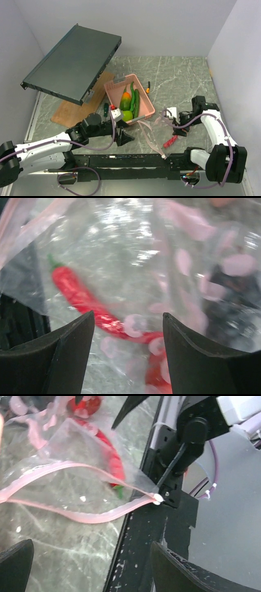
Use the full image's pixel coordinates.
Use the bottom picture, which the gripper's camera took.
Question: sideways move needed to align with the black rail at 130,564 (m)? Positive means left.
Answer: -0.05

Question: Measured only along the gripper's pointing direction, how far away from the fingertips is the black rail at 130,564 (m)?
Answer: 0.07

